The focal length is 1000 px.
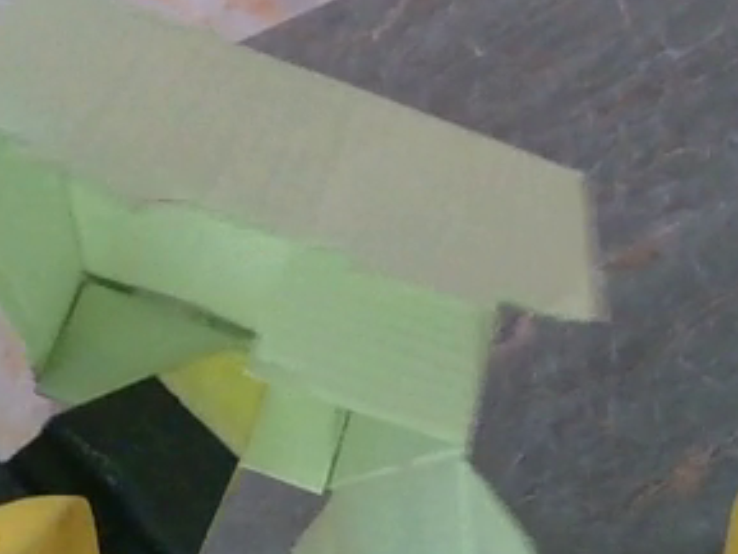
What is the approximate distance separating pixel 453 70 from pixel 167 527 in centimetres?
37.1

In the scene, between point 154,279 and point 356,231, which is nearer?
point 356,231

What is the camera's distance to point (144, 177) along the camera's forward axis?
0.135m

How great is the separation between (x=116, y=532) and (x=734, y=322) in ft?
0.771

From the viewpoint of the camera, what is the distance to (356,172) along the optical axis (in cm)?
15.3

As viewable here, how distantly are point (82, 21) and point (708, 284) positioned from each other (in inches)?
12.04

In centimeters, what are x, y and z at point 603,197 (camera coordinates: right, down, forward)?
(10.9, -3.7, 45.8)

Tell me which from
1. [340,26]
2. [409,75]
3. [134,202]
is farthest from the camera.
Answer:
[340,26]

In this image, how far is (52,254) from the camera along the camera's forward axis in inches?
9.86

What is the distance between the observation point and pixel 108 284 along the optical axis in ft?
0.968

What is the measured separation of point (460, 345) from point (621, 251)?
0.251 m

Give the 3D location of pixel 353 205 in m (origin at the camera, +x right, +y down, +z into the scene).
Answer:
(-0.002, -0.011, 0.147)

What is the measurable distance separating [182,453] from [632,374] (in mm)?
194

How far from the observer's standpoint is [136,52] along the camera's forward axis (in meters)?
0.154

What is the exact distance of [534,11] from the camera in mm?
553

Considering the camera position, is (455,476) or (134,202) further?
(455,476)

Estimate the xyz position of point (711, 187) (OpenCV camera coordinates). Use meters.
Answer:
(0.144, -0.038, 0.414)

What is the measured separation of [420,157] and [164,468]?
0.553 ft

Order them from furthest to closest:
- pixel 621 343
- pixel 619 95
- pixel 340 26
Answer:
pixel 340 26
pixel 619 95
pixel 621 343

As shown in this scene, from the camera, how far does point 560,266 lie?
0.154 metres

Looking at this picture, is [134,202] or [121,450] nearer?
[134,202]

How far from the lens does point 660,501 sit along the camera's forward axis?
37.7 cm

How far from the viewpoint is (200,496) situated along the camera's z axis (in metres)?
0.298
